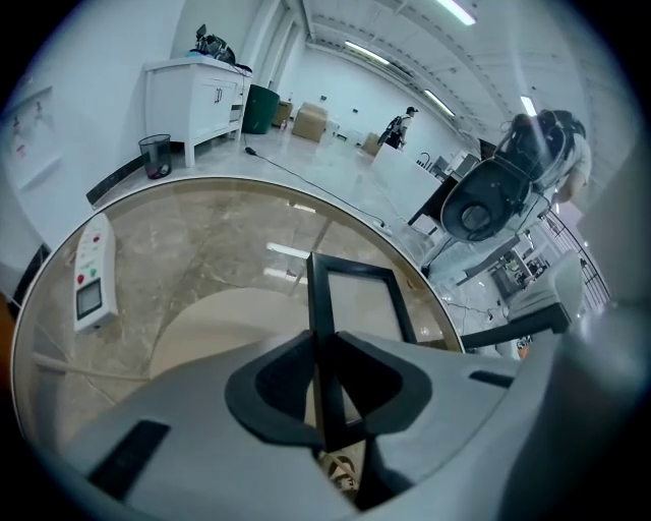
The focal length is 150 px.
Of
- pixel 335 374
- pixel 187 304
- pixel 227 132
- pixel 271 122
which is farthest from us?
pixel 271 122

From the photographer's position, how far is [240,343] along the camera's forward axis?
284mm

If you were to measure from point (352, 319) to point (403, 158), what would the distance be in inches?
114.44

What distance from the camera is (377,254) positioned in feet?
0.90

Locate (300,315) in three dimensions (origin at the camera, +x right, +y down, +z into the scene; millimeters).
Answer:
(-59, 153, 380)

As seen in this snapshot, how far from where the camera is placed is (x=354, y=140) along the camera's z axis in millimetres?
4574

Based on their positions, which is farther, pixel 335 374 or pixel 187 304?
pixel 187 304

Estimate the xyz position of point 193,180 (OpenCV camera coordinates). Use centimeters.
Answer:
(-19.2, -11.3, 17.3)

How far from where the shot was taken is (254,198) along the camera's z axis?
236mm

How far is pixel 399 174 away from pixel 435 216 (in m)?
1.13

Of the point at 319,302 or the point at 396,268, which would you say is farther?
the point at 396,268

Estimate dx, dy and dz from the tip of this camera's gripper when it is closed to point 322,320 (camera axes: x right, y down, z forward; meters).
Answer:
(-0.008, -0.004, 0.004)

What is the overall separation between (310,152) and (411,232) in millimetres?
1760

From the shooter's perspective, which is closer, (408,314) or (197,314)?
(408,314)

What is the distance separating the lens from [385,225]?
1.26 m

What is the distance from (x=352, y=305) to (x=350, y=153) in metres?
3.87

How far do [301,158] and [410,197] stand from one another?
5.885ft

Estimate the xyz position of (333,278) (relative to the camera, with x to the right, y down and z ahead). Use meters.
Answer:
(0.009, 0.019, 0.136)

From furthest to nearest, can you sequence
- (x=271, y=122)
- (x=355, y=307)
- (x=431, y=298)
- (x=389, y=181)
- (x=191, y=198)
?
1. (x=389, y=181)
2. (x=271, y=122)
3. (x=431, y=298)
4. (x=191, y=198)
5. (x=355, y=307)

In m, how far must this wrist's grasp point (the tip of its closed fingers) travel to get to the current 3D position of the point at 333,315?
0.01

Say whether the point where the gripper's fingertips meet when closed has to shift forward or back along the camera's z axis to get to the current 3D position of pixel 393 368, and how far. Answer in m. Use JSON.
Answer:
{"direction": "back", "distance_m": 0.053}

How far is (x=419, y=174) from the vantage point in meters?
1.94

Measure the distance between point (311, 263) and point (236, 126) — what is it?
2.06 metres

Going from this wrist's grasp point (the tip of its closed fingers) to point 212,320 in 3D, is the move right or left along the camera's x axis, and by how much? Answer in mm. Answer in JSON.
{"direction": "left", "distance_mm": 257}

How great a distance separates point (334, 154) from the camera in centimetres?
240.0

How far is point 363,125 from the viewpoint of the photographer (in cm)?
418.2

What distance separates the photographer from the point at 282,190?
25.4 centimetres
